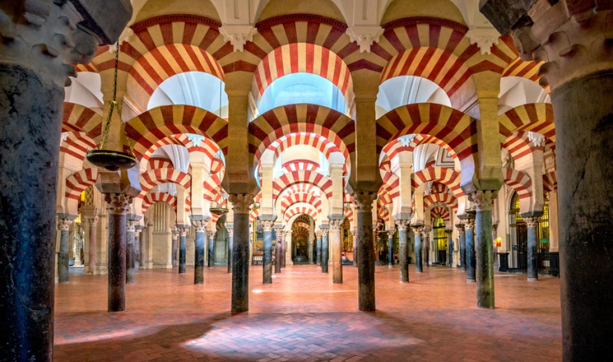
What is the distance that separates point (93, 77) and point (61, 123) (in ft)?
29.0

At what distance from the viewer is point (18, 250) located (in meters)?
2.01

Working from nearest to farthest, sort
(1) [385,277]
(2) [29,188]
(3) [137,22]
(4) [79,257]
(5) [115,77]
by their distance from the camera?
(2) [29,188] → (5) [115,77] → (3) [137,22] → (1) [385,277] → (4) [79,257]

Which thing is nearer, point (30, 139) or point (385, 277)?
point (30, 139)

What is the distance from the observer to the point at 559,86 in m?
2.24

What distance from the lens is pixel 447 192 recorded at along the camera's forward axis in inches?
755

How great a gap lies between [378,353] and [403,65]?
5639mm

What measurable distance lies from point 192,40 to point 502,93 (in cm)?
801

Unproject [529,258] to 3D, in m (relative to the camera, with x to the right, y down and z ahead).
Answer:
(7.14, 2.48, 13.82)

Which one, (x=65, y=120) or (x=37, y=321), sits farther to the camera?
(x=65, y=120)

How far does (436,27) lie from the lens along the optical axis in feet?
25.3

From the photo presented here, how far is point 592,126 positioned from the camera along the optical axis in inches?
80.8

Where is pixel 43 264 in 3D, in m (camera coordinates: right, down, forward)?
(-1.28, 0.41, 2.10)

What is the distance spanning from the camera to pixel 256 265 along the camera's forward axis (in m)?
26.5

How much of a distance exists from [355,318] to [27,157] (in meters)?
5.45

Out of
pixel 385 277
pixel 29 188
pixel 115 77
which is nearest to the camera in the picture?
pixel 29 188

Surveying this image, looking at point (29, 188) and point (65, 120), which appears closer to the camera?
point (29, 188)

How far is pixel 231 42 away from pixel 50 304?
6.21m

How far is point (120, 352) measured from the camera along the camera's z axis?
15.4 ft

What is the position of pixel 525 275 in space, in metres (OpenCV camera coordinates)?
(7.95, 3.45, 15.66)

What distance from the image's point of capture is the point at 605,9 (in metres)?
2.01

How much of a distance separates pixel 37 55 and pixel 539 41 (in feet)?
8.62

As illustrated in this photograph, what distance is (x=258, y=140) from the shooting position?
782 cm
